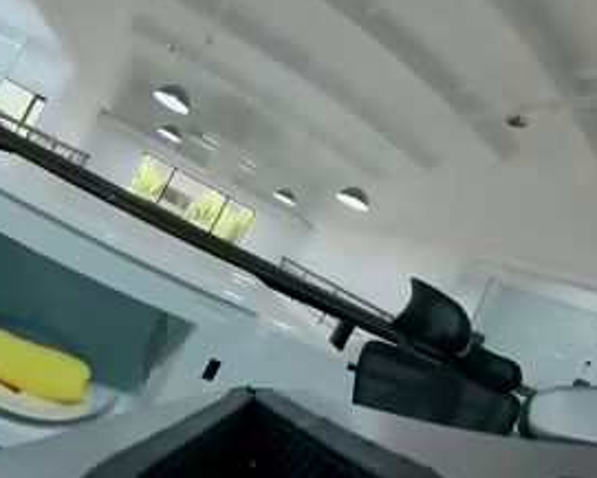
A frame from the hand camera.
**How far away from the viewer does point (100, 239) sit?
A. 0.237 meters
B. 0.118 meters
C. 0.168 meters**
A

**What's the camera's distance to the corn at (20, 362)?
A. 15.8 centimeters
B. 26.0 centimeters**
B

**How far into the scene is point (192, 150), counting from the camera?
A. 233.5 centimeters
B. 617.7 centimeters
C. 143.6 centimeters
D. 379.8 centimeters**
B

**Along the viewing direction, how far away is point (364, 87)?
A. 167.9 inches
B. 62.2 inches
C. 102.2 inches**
A

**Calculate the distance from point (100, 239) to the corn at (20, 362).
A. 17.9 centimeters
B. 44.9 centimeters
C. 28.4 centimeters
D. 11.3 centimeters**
A

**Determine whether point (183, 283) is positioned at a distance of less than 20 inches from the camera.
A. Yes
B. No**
A

